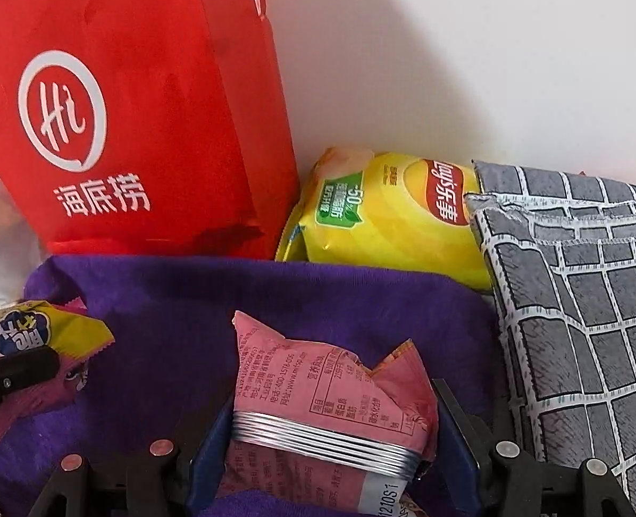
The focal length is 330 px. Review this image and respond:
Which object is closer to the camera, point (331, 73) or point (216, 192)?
point (216, 192)

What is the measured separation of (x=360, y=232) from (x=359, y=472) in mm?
143

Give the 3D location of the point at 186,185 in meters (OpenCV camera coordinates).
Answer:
(-0.070, -0.040, 0.164)

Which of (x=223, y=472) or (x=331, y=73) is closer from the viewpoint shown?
(x=223, y=472)

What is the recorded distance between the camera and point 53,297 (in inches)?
8.12

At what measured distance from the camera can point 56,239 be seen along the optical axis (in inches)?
8.63

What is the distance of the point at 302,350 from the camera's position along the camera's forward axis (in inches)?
3.96

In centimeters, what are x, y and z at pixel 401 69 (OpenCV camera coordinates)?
(6.1, -14.8, 21.7)

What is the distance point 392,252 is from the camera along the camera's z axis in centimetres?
19.3

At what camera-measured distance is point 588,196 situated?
0.591 ft

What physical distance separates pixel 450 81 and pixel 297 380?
24.3 centimetres

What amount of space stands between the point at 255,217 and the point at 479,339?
13.9 centimetres

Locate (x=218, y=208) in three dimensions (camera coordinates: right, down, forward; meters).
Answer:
(-0.055, -0.028, 0.174)

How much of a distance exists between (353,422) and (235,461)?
39 mm

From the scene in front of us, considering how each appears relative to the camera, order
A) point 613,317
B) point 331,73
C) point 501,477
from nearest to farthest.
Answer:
point 501,477
point 613,317
point 331,73

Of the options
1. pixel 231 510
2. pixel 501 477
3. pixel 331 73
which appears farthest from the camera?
pixel 331 73

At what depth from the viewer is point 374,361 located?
16.9 centimetres

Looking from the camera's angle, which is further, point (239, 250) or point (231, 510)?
point (239, 250)

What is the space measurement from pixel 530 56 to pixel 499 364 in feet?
0.77

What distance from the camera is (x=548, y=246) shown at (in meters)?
0.17

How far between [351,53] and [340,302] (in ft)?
0.60

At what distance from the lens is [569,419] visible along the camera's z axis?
9.2 cm

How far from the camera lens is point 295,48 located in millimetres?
214
